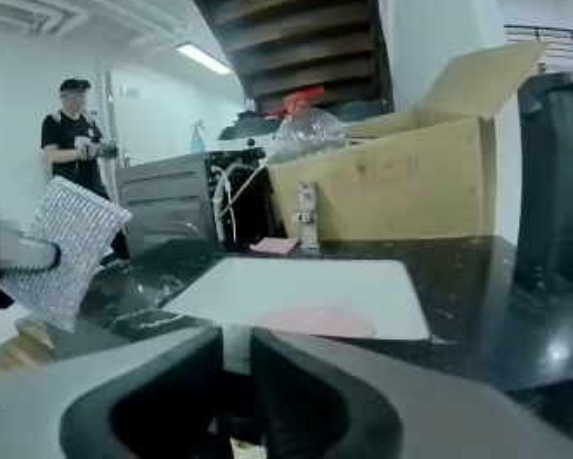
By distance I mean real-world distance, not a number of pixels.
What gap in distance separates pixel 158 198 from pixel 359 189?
78.2 centimetres

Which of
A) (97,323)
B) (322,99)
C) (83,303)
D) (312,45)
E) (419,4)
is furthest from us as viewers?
(322,99)

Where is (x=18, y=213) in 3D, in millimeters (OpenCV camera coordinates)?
(-1975, -69, 1342)

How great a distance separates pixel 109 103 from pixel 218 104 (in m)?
2.275

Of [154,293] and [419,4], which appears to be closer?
[154,293]

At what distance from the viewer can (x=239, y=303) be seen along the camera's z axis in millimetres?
462

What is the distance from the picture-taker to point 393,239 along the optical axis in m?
0.687

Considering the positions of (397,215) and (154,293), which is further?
(397,215)

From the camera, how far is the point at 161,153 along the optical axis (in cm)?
290.7

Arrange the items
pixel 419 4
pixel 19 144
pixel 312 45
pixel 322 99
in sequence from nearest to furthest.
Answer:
pixel 419 4 → pixel 19 144 → pixel 312 45 → pixel 322 99

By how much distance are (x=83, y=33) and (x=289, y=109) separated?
102.92 inches

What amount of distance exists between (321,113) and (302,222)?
1.321 ft

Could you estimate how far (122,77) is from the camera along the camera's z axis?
222.6 centimetres

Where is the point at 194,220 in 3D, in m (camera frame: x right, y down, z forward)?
(-0.354, -0.031, 0.971)

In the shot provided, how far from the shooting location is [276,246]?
27.78 inches

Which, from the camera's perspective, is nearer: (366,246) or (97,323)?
(97,323)

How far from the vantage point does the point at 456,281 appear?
0.441 metres

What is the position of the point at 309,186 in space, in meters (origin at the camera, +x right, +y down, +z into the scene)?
(0.057, -0.107, 0.651)

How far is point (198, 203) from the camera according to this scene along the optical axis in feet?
3.100

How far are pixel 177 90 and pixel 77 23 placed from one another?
175.5 centimetres

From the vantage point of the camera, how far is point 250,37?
5.956ft

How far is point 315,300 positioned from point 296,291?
0.161 feet

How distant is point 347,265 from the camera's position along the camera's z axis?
58.8cm
